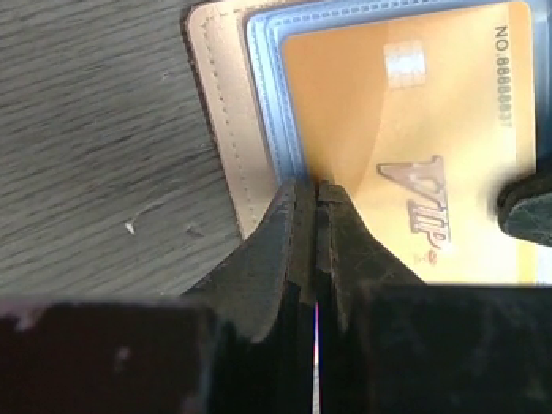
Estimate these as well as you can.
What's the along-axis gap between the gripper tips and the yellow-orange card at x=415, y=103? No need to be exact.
1 centimetre
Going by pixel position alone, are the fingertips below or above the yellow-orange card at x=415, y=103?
below
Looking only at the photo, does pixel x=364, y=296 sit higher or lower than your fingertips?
lower
